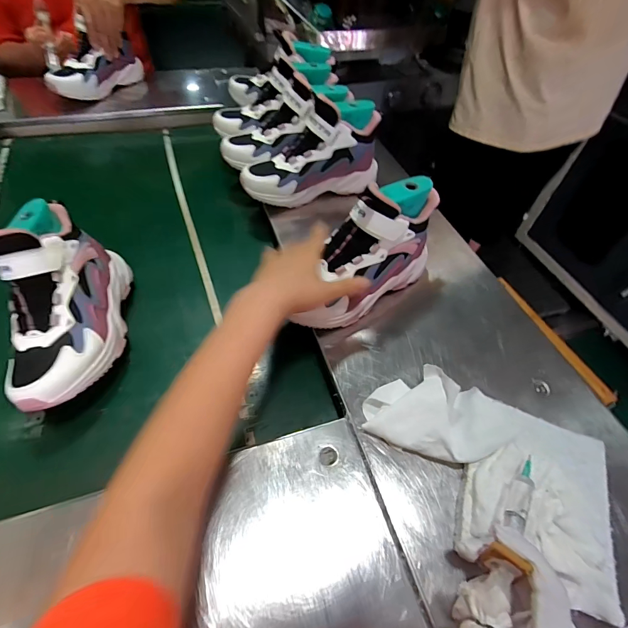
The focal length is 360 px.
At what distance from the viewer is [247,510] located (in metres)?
0.328

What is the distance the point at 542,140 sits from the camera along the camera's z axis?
776 mm

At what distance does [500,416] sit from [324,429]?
18.6 centimetres

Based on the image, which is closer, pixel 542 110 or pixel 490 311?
pixel 490 311

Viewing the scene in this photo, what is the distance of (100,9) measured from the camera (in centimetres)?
71.6

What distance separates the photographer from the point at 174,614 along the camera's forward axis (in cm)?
18.9

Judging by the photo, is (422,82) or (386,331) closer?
(386,331)

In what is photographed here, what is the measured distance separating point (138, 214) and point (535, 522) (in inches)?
40.16

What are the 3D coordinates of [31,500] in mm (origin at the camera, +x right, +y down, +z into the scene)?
(-279, 184, 354)

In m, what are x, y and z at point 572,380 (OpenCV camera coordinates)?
(0.309, 0.080, 0.429)

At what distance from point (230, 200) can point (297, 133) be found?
17.1 centimetres

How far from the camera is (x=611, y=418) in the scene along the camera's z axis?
40.3 cm

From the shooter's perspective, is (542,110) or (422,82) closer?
(542,110)

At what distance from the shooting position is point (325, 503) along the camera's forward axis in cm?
33.8

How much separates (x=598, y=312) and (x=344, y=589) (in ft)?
5.192

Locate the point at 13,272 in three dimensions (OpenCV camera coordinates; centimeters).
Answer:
(-31.1, -4.3, 37.1)

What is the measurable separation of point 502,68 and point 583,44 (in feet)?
0.444

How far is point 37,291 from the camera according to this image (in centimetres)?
38.2

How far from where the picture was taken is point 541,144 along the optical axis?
0.780 meters

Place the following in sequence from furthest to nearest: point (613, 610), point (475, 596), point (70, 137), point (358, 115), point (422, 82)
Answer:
point (422, 82) → point (70, 137) → point (358, 115) → point (613, 610) → point (475, 596)

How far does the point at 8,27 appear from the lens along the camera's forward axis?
2.972 feet

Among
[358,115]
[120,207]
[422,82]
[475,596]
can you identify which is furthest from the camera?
[422,82]

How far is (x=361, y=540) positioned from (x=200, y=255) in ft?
1.498
